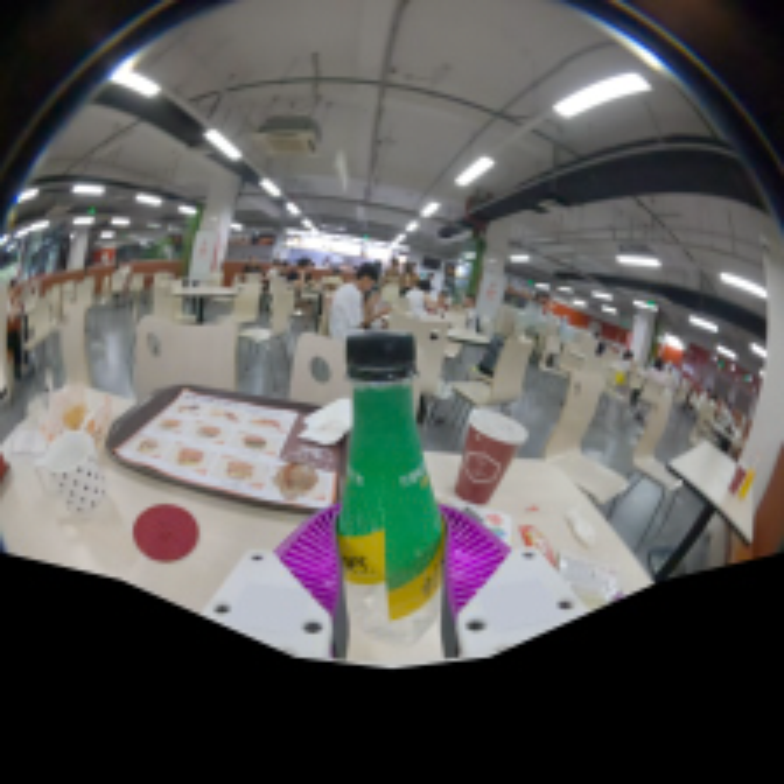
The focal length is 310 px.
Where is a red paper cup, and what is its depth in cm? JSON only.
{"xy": [495, 439], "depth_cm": 38.6}
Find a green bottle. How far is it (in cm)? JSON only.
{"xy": [390, 526], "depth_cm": 10.0}
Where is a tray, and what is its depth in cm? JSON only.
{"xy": [327, 460], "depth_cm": 45.3}
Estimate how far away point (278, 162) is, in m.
4.210
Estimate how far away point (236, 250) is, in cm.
619.2
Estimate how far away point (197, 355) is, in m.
0.676
